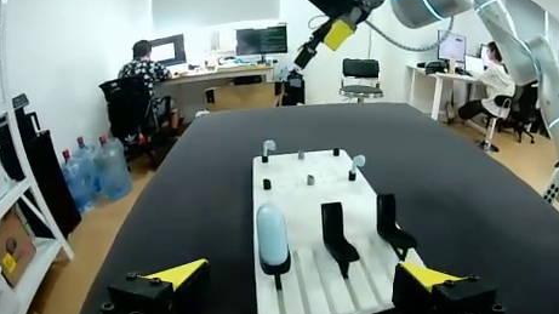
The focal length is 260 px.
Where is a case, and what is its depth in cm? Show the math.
Location: (273, 234)
Edge pixels: (268, 202), (276, 276)
Span in pixels = √((276 - 268)² + (276 - 202)²) = 74 px
Real span ≈ 6.1 cm
Distance = focal length × real span / span in pixels = 260 × 6.1 / 74 = 21.4 cm
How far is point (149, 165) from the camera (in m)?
2.051
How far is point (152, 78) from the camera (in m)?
1.841
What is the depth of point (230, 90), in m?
1.435
